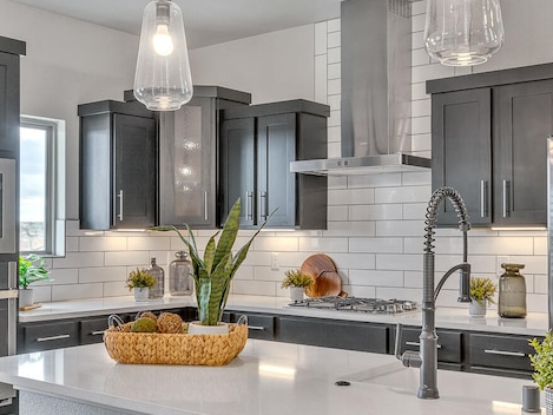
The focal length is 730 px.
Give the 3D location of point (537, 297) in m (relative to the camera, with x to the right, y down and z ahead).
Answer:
(1.51, 0.52, 4.14)

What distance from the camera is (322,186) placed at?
5010 mm

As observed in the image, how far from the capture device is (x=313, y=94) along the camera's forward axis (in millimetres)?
5186

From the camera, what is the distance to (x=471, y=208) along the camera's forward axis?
160 inches

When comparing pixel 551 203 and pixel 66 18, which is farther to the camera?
pixel 66 18

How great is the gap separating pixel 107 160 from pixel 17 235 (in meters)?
1.07

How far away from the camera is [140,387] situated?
2169 millimetres

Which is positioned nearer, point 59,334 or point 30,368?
point 30,368

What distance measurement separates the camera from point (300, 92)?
5253mm

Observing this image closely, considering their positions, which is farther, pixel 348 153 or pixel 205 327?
pixel 348 153

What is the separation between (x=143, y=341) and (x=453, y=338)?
1.87m

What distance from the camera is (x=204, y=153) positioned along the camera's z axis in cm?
514

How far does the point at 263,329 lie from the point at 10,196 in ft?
5.55

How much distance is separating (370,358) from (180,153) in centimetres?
289

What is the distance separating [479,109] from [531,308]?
1197 millimetres

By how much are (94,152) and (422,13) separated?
2.42 metres

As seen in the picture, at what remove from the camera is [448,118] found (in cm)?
420

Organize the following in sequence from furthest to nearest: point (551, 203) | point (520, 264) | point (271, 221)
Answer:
point (271, 221) > point (520, 264) > point (551, 203)

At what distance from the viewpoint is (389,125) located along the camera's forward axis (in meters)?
4.56

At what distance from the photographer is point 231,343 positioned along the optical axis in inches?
97.8

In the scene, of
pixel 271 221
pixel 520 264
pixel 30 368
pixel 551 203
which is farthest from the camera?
pixel 271 221

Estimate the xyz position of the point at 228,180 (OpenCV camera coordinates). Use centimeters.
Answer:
(-34, -19, 512)

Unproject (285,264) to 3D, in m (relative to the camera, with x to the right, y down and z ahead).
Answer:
(0.07, 0.42, 5.26)
